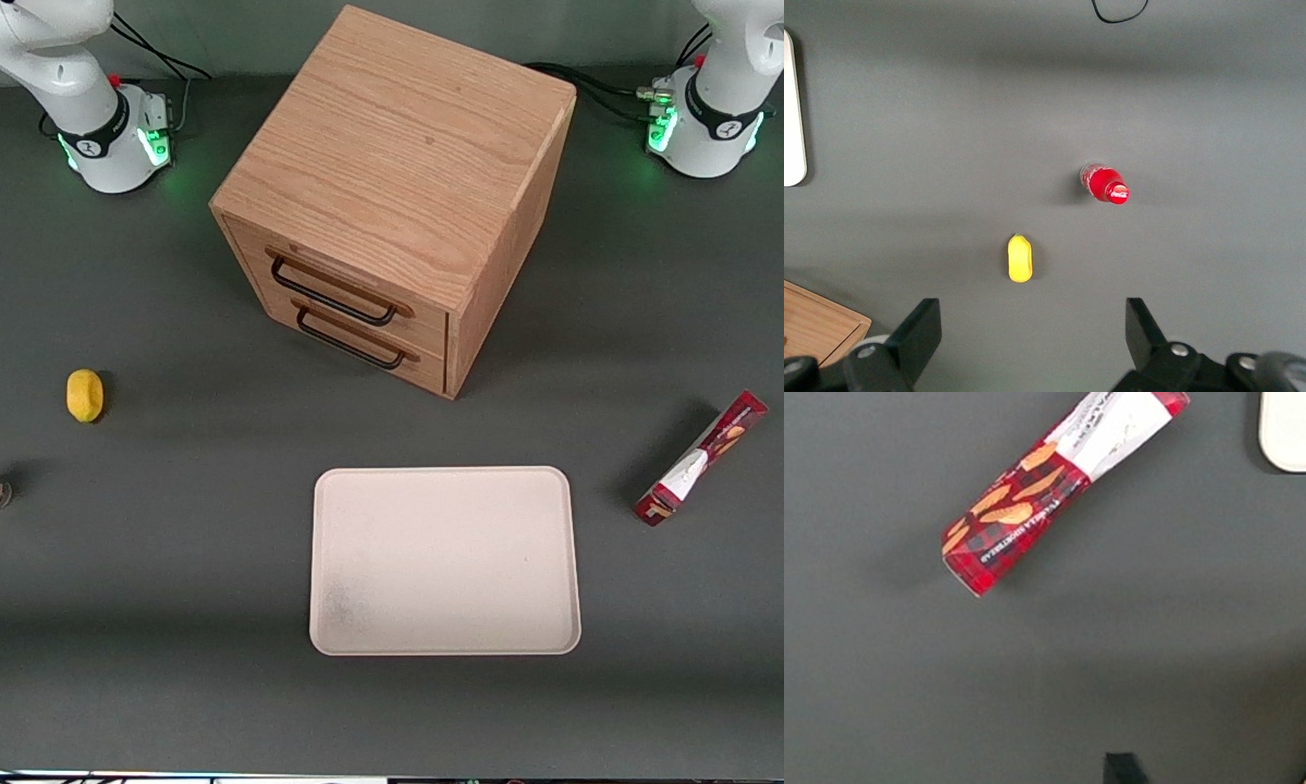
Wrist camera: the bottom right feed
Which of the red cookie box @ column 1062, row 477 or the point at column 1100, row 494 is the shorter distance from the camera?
The red cookie box @ column 1062, row 477 is the nearer one.
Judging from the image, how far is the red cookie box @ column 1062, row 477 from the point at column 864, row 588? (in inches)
Just about 8.6 inches.
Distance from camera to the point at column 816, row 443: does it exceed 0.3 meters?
yes
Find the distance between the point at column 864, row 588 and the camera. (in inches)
23.0 inches, roughly.
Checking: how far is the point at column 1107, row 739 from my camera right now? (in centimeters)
I'd say 64.8 centimeters.
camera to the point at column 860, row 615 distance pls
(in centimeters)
Around 58.9 centimeters.
